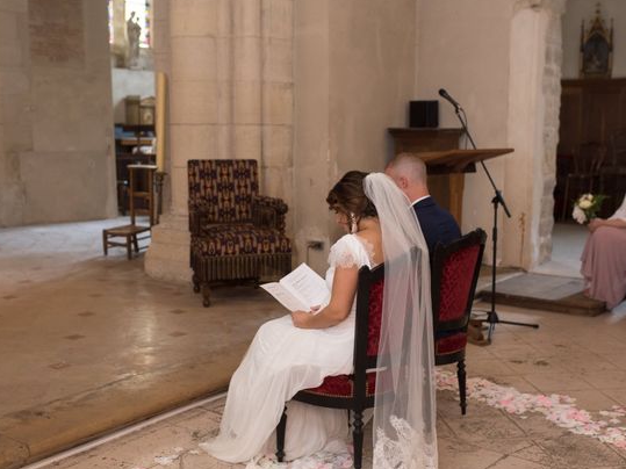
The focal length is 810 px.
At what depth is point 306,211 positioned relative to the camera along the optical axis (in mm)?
7405

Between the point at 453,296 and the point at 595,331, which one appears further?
the point at 595,331

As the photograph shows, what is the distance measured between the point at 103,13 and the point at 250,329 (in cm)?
767

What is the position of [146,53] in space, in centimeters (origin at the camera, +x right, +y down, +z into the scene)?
(-301, -327, 1470)

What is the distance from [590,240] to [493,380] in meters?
2.28

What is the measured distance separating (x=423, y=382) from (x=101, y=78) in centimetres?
960

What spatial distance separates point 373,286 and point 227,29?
4425 millimetres

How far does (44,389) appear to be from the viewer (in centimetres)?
424

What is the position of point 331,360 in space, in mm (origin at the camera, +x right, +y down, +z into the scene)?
(74, 503, 3224)

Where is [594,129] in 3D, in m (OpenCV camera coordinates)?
(4.15, -1.55, 11.86)

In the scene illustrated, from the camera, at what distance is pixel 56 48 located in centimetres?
1118

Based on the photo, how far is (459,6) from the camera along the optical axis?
777cm

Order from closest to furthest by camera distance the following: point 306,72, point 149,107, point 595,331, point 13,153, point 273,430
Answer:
1. point 273,430
2. point 595,331
3. point 306,72
4. point 13,153
5. point 149,107

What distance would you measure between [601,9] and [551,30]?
489cm

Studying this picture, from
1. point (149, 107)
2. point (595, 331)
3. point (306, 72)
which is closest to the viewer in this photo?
point (595, 331)

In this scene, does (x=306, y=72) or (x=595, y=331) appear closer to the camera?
(x=595, y=331)

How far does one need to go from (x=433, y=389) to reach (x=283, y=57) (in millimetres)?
4575

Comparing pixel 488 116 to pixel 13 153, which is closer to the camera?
pixel 488 116

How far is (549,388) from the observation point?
4.36 m

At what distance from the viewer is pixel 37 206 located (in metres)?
11.1

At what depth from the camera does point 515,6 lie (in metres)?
7.36

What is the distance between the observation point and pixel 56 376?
14.6 ft

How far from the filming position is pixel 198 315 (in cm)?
593
